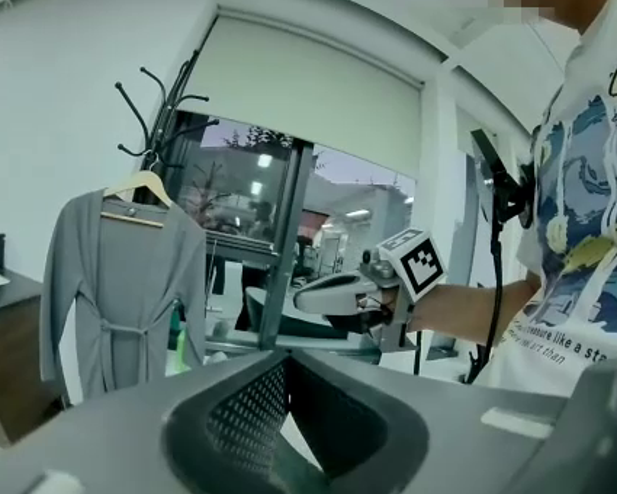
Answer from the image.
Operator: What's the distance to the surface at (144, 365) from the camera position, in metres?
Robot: Approximately 0.512m.
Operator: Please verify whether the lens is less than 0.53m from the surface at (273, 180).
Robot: No.
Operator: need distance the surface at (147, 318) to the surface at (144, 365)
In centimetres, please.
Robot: Approximately 15.4cm.
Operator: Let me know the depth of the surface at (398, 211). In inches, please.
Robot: Approximately 58.0in.
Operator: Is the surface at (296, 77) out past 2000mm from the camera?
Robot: No.
